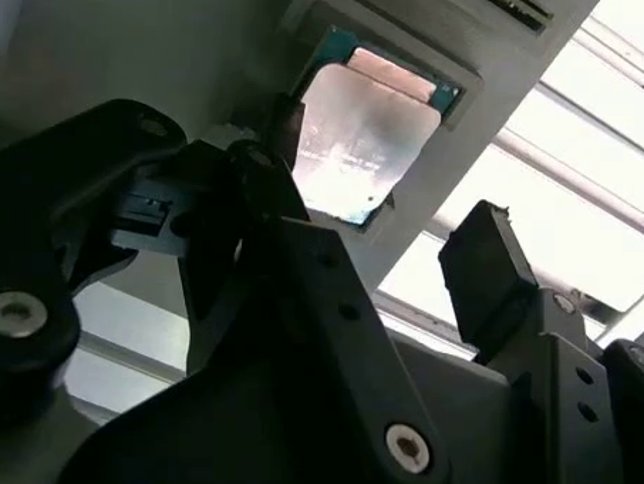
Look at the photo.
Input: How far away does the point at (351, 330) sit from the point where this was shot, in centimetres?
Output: approximately 7.7 centimetres
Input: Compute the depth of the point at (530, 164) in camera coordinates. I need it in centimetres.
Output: approximately 18.7 centimetres
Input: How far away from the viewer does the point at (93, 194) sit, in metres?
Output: approximately 0.087 metres
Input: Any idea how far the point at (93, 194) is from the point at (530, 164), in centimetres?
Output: approximately 14.6 centimetres
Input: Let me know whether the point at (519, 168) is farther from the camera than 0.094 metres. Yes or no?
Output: yes
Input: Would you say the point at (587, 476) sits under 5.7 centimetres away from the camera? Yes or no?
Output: no
